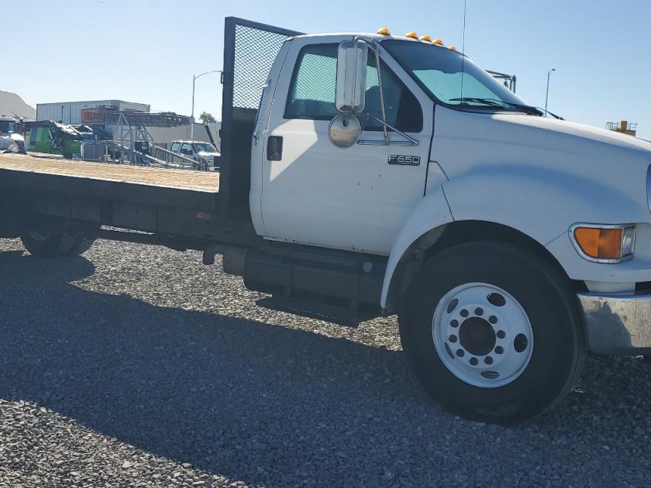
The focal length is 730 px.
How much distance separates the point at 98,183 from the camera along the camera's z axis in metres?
6.24

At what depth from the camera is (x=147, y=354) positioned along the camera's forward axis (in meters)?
5.26

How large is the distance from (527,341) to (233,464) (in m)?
1.79

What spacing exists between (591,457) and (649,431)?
57 cm

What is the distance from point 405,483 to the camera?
3.53m

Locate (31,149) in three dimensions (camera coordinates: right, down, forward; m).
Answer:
(-15.59, -4.99, 37.44)

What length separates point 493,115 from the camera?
464cm

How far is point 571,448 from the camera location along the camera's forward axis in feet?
13.4

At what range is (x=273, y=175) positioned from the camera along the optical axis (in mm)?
5266

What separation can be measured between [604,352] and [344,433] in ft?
4.86

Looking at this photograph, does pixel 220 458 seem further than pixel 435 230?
No

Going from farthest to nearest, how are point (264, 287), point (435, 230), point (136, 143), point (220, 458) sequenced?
1. point (136, 143)
2. point (264, 287)
3. point (435, 230)
4. point (220, 458)

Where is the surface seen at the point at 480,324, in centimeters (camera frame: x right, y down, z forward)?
(90, 46, 431)

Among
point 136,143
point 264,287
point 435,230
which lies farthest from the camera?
point 136,143

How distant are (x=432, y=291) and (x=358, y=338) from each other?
5.66ft

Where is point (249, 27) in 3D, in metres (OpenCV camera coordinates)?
(-0.59, -1.67, 5.54)

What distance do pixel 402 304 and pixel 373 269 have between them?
0.43 meters

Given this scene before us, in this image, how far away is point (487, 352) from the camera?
4.31 m

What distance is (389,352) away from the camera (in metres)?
5.71

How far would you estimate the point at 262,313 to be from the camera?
670cm

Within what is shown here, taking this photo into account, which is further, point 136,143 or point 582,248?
point 136,143

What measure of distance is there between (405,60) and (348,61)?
26.6 inches

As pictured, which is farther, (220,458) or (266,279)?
(266,279)
